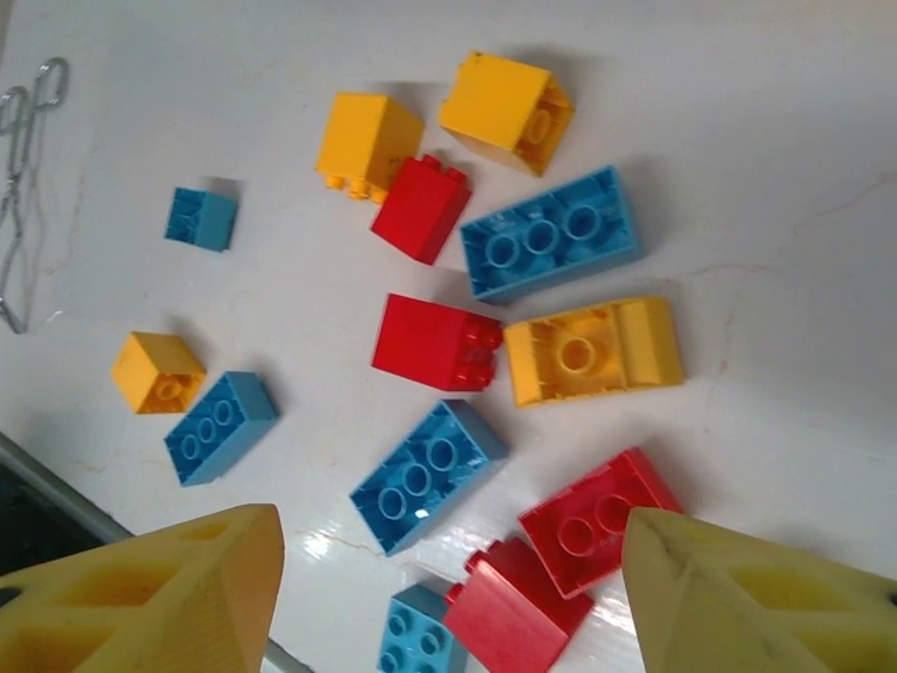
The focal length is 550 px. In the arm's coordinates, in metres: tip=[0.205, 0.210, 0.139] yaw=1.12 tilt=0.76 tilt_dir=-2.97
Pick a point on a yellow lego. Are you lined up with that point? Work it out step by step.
Yellow lego: pixel (606, 349)
Spot straight below the gripper: (604, 471)
Error right in the image: about 0.000 m
Error up in the image: about 0.042 m
Image right, in the arm's axes = (cos(yaw), sin(yaw)) = (cos(1.12), sin(1.12)) = (0.436, 0.900)
Image up, in the arm's axes = (-sin(yaw), cos(yaw)) = (-0.900, 0.436)
Move = error right * image right + error up * image up = 0.000 * (0.436, 0.900) + 0.042 * (-0.900, 0.436) = (-0.038, 0.018) m
Goal = tip + move = (0.205, 0.210) + (-0.038, 0.018) = (0.167, 0.228) m
Length of the move = sqrt((-0.038)^2 + 0.018^2) = 0.042 m
Lined up (within 0.02 m)? 0.042 >= 0.02, so no
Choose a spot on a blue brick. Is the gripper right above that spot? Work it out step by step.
Blue brick: pixel (565, 234)
Spot straight below the gripper: (604, 471)
Error right in the image: about -0.014 m
Error up in the image: about 0.086 m
Image right, in the arm's axes = (cos(yaw), sin(yaw)) = (cos(1.12), sin(1.12)) = (0.436, 0.900)
Image up, in the arm's axes = (-sin(yaw), cos(yaw)) = (-0.900, 0.436)
Move = error right * image right + error up * image up = -0.014 * (0.436, 0.900) + 0.086 * (-0.900, 0.436) = (-0.084, 0.025) m
Goal = tip + move = (0.205, 0.210) + (-0.084, 0.025) = (0.121, 0.235) m
Length of the move = sqrt((-0.084)^2 + 0.025^2) = 0.088 m
Lined up (within 0.02 m)? 0.088 >= 0.02, so no
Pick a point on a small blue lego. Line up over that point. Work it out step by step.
Small blue lego: pixel (234, 412)
Spot straight below the gripper: (604, 471)
Error right in the image: about -0.188 m
Error up in the image: about 0.017 m
Image right, in the arm's axes = (cos(yaw), sin(yaw)) = (cos(1.12), sin(1.12)) = (0.436, 0.900)
Image up, in the arm's axes = (-sin(yaw), cos(yaw)) = (-0.900, 0.436)
Move = error right * image right + error up * image up = -0.188 * (0.436, 0.900) + 0.017 * (-0.900, 0.436) = (-0.097, -0.162) m
Goal = tip + move = (0.205, 0.210) + (-0.097, -0.162) = (0.108, 0.048) m
Length of the move = sqrt((-0.097)^2 + (-0.162)^2) = 0.189 m
Lined up already (within 0.02 m)? 0.189 >= 0.02, so no
